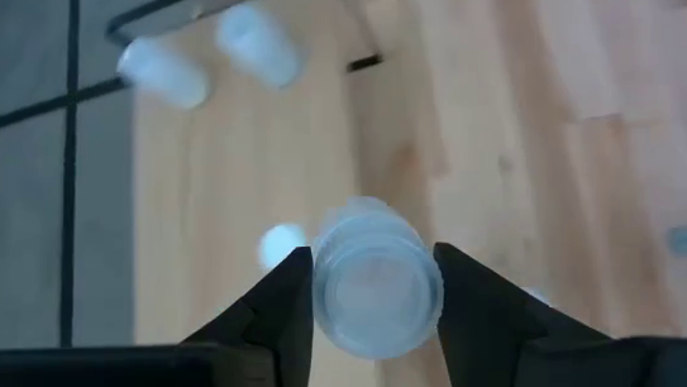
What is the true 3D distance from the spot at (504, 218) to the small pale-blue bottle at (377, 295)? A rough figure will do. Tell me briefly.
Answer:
Close to 32 centimeters.
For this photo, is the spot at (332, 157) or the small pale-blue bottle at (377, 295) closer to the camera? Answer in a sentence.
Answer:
The small pale-blue bottle at (377, 295) is nearer the lens.
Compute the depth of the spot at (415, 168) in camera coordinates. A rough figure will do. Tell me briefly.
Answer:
Around 41 centimeters.
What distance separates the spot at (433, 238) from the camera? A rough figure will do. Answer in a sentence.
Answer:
That's 40 centimeters.
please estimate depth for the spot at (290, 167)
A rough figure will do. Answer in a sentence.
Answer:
It's 29 centimeters away.
